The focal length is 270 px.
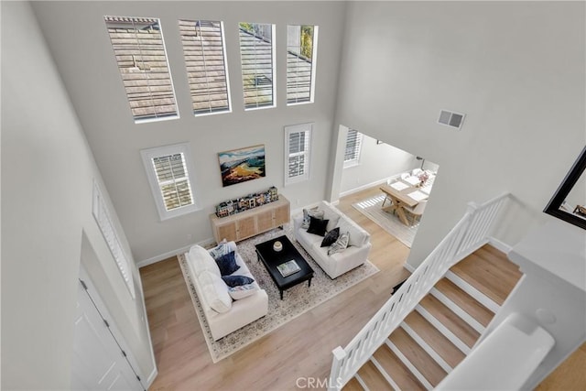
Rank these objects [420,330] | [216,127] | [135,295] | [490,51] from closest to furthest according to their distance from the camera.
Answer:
[420,330]
[490,51]
[135,295]
[216,127]

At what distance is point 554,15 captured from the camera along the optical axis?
2.86 metres

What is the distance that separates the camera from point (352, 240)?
17.3 feet

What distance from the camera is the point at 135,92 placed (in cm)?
423

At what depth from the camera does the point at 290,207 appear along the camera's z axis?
695 cm

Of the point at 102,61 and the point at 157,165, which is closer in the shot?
the point at 102,61

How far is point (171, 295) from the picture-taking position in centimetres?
493

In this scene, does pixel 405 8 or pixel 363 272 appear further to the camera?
pixel 363 272

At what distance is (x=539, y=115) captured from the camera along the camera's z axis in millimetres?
3172

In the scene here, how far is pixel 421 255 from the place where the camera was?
202 inches

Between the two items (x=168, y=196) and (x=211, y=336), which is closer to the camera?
(x=211, y=336)

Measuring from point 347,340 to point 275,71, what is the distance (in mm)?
4915

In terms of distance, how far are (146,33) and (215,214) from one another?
339cm

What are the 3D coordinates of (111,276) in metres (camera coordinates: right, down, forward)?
(-1.98, 0.89, 2.89)

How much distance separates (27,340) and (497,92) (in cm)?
485

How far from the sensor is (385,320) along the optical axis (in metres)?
2.89

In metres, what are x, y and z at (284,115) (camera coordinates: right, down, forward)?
(-0.18, -1.68, 5.61)

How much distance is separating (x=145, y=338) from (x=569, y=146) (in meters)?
5.91

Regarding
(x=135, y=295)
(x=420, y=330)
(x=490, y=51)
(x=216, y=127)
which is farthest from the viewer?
(x=216, y=127)

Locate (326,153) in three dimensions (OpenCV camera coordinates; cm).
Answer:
(85, -107, 673)

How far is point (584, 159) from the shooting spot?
2830 mm

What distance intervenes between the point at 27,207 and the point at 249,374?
360 cm

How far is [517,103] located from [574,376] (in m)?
3.19
